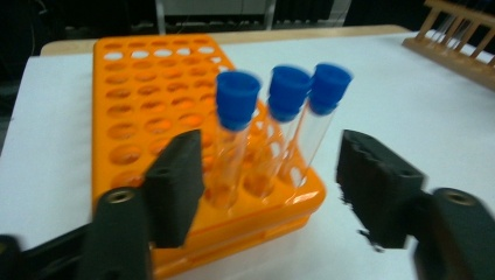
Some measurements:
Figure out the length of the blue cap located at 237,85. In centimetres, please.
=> roughly 2.2 centimeters
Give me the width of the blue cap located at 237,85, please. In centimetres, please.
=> roughly 1.4 centimeters
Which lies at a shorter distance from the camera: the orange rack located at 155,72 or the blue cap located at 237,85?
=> the blue cap
